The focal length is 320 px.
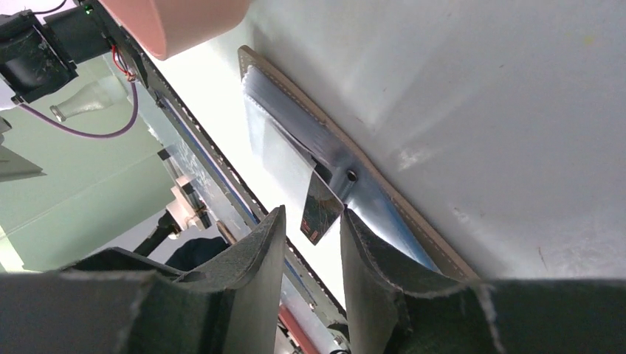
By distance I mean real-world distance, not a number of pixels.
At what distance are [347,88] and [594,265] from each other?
9.0 cm

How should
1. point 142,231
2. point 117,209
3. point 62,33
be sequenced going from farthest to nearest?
1. point 142,231
2. point 117,209
3. point 62,33

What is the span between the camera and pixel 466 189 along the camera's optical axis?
0.100 metres

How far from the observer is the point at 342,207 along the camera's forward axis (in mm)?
146

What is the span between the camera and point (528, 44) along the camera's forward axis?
0.211ft

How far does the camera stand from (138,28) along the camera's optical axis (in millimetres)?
138

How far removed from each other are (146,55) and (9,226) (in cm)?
167.4

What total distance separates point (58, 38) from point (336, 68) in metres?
0.461

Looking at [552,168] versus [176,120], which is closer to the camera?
[552,168]

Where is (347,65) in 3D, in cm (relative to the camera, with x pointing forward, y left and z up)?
(11.1, -1.1, 3.9)

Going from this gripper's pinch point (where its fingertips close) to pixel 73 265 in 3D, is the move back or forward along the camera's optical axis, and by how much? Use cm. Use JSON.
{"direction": "forward", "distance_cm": 2.1}

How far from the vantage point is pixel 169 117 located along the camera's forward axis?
0.481m

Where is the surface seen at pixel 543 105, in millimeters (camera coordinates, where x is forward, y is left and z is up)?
(69, -50, 16)

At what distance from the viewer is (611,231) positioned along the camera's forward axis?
0.237 ft

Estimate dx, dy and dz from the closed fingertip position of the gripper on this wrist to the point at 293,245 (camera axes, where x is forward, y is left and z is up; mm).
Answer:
(183, 22, -54)

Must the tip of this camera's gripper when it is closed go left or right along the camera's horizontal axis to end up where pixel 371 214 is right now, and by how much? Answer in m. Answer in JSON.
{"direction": "right", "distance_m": 0.025}

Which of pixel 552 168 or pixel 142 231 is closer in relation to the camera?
pixel 552 168

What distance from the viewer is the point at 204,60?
22.7cm

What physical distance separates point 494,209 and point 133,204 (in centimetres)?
213.9

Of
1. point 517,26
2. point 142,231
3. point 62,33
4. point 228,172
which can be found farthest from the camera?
point 142,231

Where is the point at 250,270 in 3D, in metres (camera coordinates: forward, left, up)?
(0.078, 0.016, -0.023)

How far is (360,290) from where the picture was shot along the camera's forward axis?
8.8 cm

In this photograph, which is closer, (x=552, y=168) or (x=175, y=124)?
(x=552, y=168)

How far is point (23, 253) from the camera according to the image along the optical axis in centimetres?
166.1

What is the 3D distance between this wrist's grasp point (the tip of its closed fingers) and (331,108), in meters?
0.049

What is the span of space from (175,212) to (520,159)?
3.775ft

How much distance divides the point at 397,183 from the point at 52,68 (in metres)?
0.484
